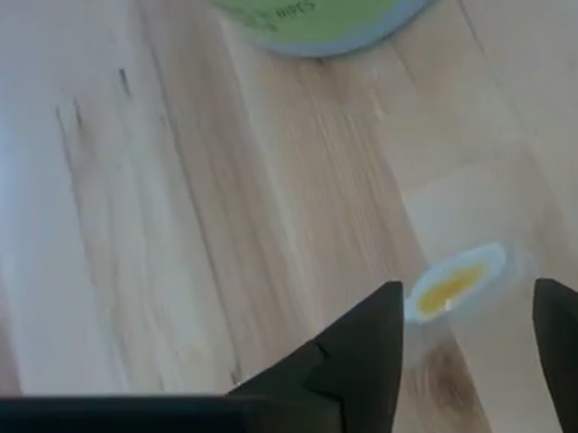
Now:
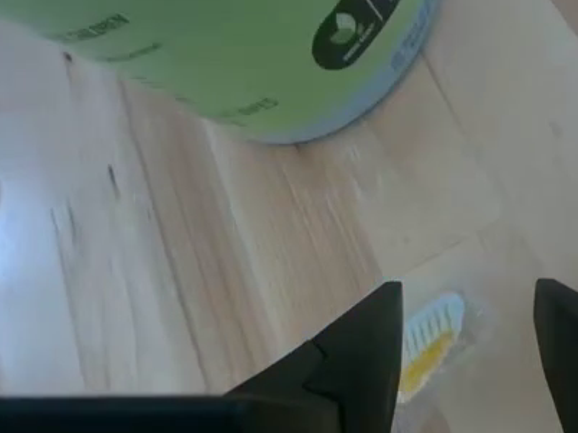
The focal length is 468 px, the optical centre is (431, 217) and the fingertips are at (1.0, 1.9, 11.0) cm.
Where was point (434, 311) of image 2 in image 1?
[451, 245]
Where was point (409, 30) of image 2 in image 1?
out of view
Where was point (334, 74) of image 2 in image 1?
out of view
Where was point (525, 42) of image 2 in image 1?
out of view
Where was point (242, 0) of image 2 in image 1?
out of view
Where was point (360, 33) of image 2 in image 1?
out of view
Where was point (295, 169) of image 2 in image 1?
[317, 84]
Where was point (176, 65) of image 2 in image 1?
out of view
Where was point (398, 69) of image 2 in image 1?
out of view
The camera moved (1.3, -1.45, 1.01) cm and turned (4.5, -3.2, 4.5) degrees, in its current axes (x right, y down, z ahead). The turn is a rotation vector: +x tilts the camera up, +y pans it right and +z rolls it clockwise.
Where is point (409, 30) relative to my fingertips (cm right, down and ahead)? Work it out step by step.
Match in image 1: out of view, so can't triangulate
Depth ≈ 14.4 cm
Right of the camera = (x - centre x) * depth / focal length = (409 - 431) * 14.4 / 468 = -0.7 cm
Down from the camera = (y - centre y) * depth / focal length = (30 - 217) * 14.4 / 468 = -5.8 cm
Offset = (right, down, depth) - fingertips = (-0.7, -5.8, 14.4) - (1.0, 1.9, 11.0) = (-1.7, -7.7, 3.4) cm
Between the fingers? no
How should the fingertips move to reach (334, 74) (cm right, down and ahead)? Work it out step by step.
Match in image 1: out of view, so can't triangulate
Depth ≈ 13.2 cm
Right of the camera = (x - centre x) * depth / focal length = (334 - 431) * 13.2 / 468 = -2.7 cm
Down from the camera = (y - centre y) * depth / focal length = (74 - 217) * 13.2 / 468 = -4.0 cm
Offset = (right, down, depth) - fingertips = (-2.7, -4.0, 13.2) - (1.0, 1.9, 11.0) = (-3.7, -5.9, 2.2) cm
Between the fingers? no
